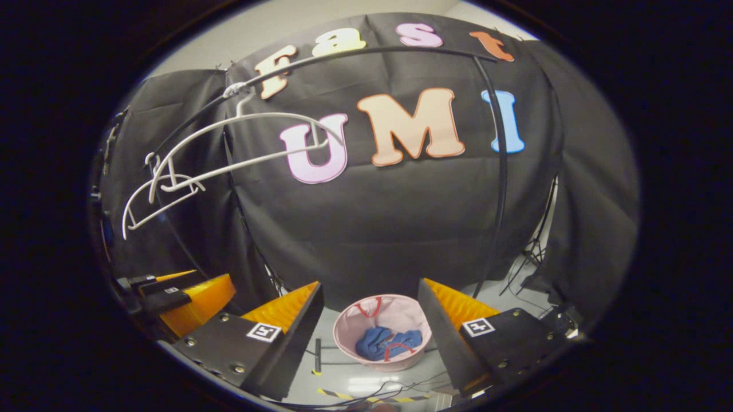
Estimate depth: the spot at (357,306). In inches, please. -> 26.2 inches
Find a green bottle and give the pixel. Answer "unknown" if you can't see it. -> unknown
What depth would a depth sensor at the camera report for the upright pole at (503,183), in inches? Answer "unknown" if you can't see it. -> 11.8 inches
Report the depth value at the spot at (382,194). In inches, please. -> 27.1 inches
